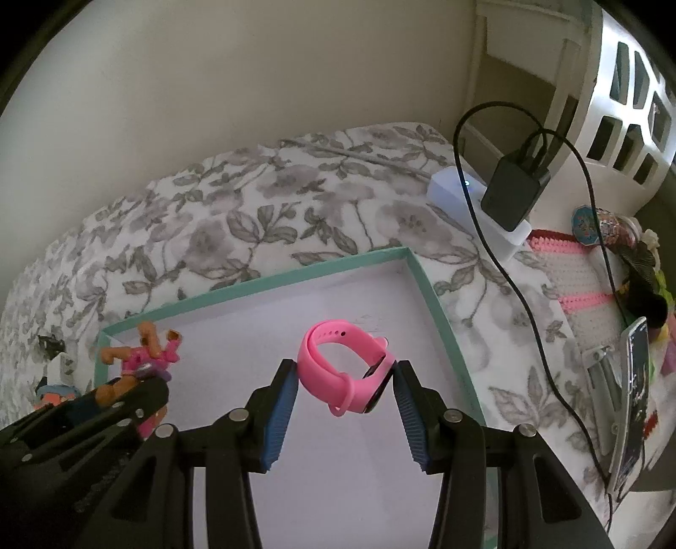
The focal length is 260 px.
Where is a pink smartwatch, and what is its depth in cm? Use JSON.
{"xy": [343, 393], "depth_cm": 9.8}
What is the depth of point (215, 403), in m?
0.165
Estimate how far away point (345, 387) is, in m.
0.097
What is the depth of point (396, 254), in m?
0.193
